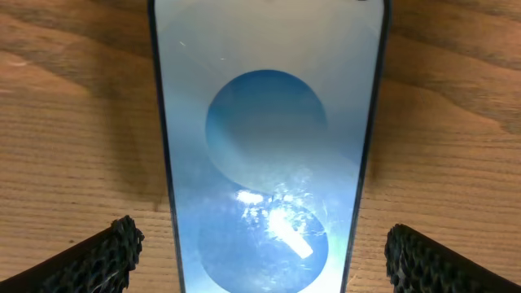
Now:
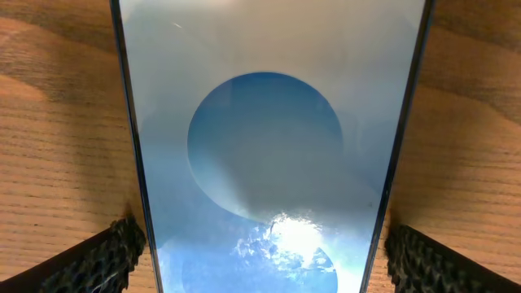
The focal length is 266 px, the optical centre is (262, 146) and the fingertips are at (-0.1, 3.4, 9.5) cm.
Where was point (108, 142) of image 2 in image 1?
[138, 131]
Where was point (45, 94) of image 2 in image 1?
[89, 91]
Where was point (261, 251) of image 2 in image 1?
[264, 218]
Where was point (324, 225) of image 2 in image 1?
[315, 195]
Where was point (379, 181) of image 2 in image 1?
[357, 157]
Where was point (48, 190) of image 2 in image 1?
[86, 171]
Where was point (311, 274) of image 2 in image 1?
[306, 238]
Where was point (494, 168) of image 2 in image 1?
[449, 145]
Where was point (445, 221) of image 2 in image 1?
[415, 192]
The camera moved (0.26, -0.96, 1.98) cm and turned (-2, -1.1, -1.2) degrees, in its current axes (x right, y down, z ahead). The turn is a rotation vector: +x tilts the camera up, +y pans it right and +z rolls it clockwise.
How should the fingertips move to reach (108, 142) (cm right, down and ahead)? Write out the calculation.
Match in image 1: (138, 131)
Lens distortion: small
With the camera's turn undone = (138, 131) rotated by (2, 1.1, 1.2) degrees = (144, 119)
Shift in x = 144 - 108 = 36 px
Pixels from centre = 144 - 262 = -118 px
Depth = (focal length * move right - pixels from centre * move ahead) / shift = (266 * 0.26 - (-118) * 1.98) / 36 = (69.16 - (-233.64)) / 36 = 302.8 / 36 = 8.4 cm
Right of the camera = (x - centre x) * depth / focal length = (108 - 262) * 8.4 / 266 = -4.9 cm
Down from the camera = (y - centre y) * depth / focal length = (142 - 146) * 8.4 / 266 = -0.1 cm
Offset = (right, down, depth) - fingertips = (-4.9, -0.1, 8.4) - (-0.1, 3.4, 9.5) = (-4.8, -3.5, -1.1) cm
Between the fingers? no
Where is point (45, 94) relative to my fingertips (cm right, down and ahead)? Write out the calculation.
Match in image 1: (89, 91)
Lens distortion: small
With the camera's turn undone = (89, 91) rotated by (2, 1.1, 1.2) degrees = (96, 78)
Shift in x = 96 - 45 = 51 px
Pixels from centre = 96 - 262 = -166 px
Depth = (focal length * move right - pixels from centre * move ahead) / shift = (266 * 0.26 - (-166) * 1.98) / 51 = (69.16 - (-328.68)) / 51 = 397.84 / 51 = 7.8 cm
Right of the camera: about -6.5 cm
Down from the camera: about -1.6 cm
Offset = (right, down, depth) - fingertips = (-6.5, -1.6, 7.8) - (-0.1, 3.4, 9.5) = (-6.4, -5.0, -1.7) cm
Between the fingers? no
